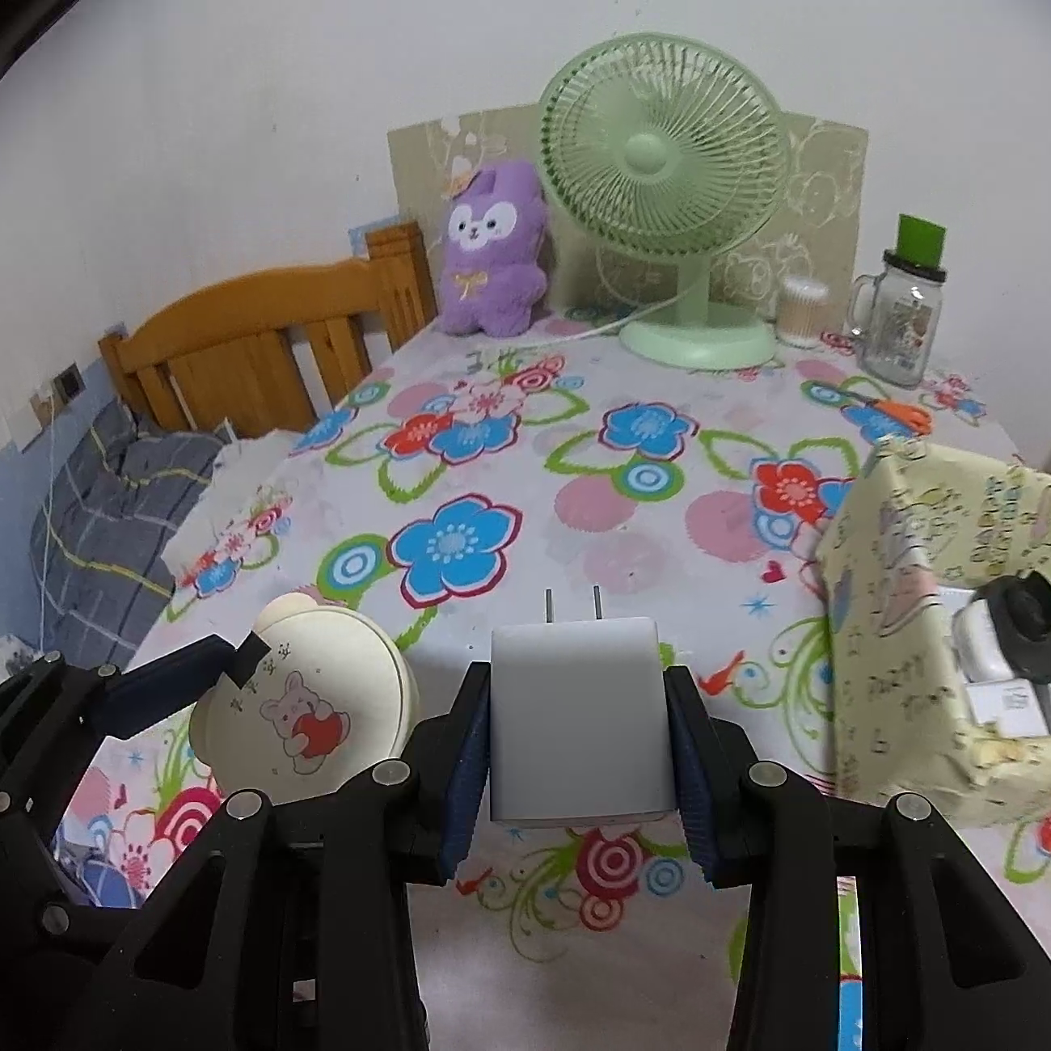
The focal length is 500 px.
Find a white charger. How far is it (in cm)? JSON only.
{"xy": [580, 706], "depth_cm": 10.1}
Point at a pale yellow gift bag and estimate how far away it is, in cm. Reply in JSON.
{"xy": [930, 516], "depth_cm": 20.6}
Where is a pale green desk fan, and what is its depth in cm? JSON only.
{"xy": [664, 144], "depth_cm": 27.3}
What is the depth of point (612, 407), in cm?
40.4
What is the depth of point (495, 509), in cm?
32.1
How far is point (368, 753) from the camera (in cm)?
11.2
